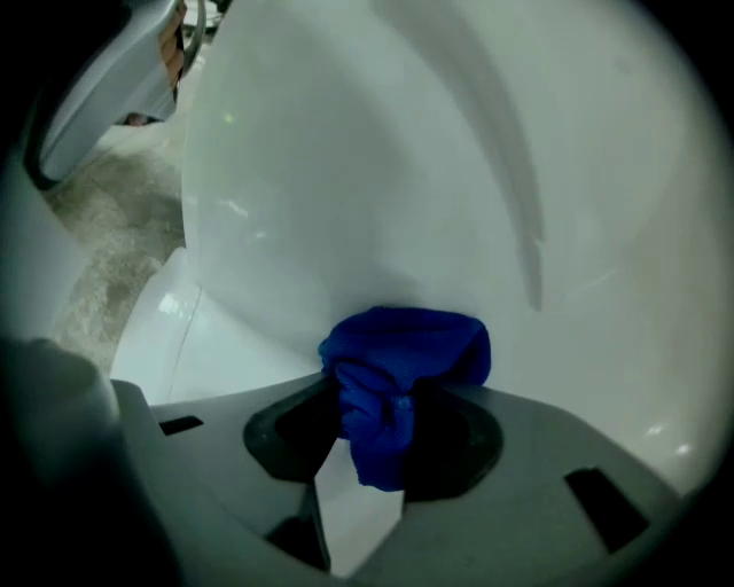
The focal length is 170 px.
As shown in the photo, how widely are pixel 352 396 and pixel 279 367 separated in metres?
0.04

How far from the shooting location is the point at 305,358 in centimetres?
8.8

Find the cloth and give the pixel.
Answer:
(400, 367)

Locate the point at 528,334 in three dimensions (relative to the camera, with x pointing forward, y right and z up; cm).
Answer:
(8.2, 9.7, -2.7)

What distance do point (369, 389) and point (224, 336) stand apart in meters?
0.09

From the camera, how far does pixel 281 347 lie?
87 mm

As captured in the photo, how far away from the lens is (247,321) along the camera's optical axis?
8.4 centimetres

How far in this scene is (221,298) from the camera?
0.257ft

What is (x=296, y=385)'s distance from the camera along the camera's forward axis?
0.07m

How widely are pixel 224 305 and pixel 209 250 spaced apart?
1.21 inches

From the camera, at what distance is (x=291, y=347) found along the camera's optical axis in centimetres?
8.7

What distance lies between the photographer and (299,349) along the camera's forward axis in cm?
8.7

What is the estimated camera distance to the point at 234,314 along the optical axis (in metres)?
0.08

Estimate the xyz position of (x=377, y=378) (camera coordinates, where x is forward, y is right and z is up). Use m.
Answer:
(0.085, 0.005, -0.046)
